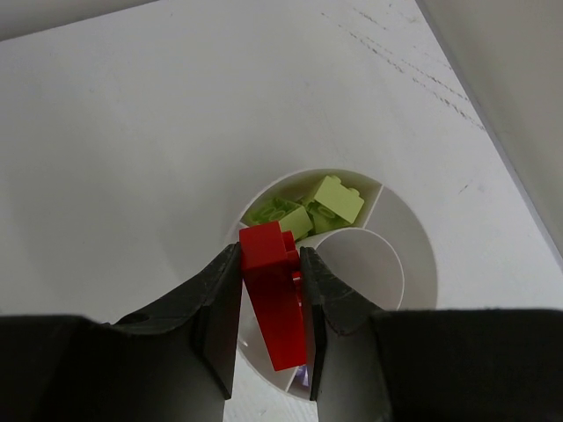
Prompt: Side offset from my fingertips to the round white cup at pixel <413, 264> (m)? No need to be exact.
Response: Close to 0.10 metres right.

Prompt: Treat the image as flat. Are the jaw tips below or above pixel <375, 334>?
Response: The jaw tips appear above pixel <375, 334> in the image.

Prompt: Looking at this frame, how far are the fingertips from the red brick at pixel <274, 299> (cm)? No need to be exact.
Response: The gap is 2 centimetres.

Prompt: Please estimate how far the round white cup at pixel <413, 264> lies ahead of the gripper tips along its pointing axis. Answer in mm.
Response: Approx. 45 millimetres.

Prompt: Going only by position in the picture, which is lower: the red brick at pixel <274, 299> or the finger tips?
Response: In the picture, the red brick at pixel <274, 299> appears lower than the finger tips.

